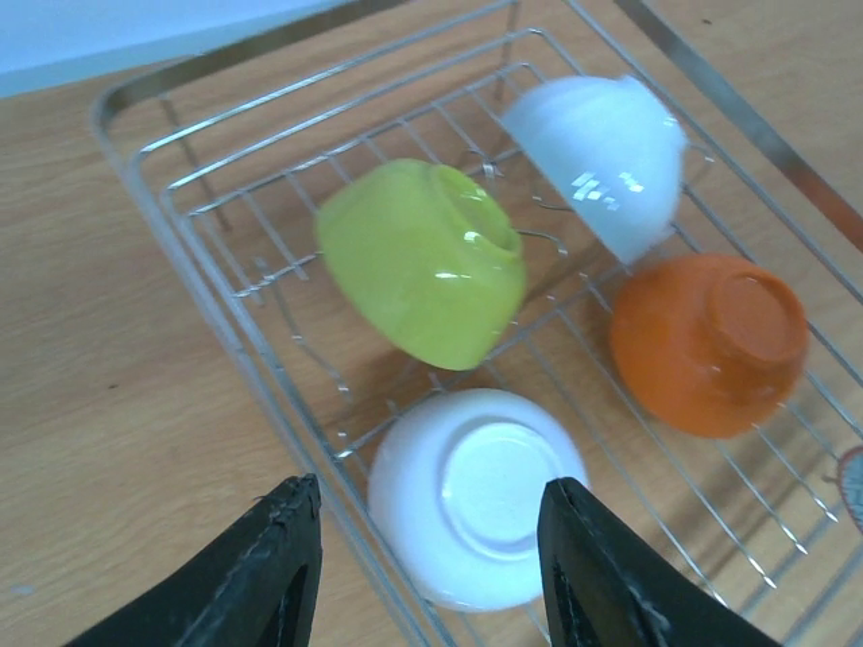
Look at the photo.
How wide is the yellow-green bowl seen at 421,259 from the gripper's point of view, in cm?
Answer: 9.9
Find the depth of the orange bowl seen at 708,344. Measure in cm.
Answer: 27.9
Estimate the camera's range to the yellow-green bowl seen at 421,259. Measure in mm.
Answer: 224
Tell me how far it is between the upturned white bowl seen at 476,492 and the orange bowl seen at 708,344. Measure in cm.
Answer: 15.1
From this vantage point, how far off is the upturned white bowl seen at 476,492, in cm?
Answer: 22.9
